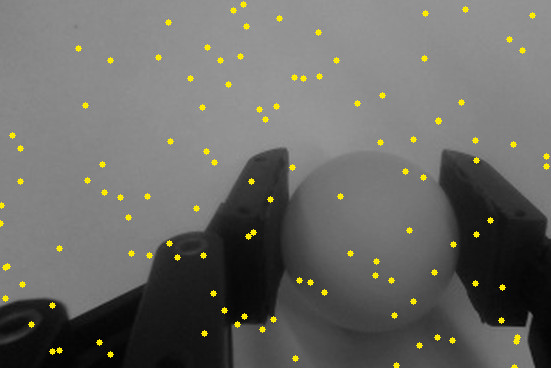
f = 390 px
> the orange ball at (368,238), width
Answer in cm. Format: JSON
{"result_cm": 3.5}
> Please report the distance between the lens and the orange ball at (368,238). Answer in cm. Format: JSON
{"result_cm": 6.9}
